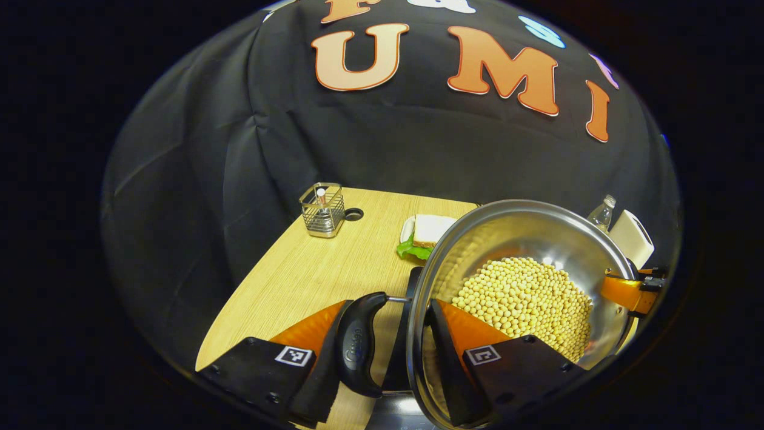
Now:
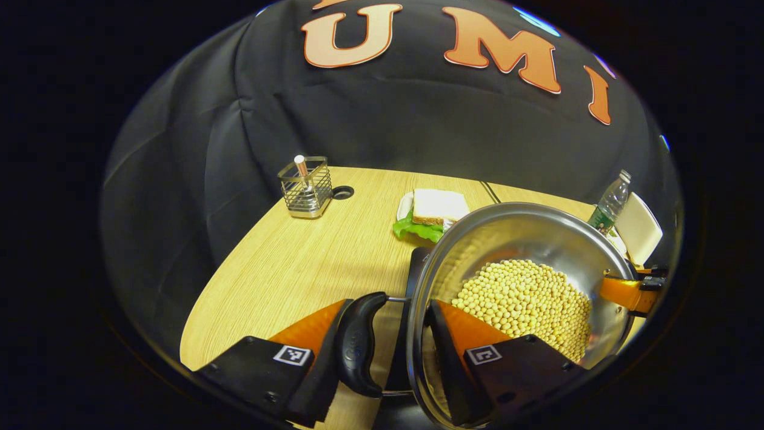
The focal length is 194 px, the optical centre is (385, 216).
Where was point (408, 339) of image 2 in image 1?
on the gripper
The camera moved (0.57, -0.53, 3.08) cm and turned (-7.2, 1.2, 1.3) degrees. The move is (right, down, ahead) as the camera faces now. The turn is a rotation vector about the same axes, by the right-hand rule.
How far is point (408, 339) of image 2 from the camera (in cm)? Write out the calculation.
Match in image 1: it moves with the camera, so can't triangulate
Depth by eye ≈ 8.9 cm
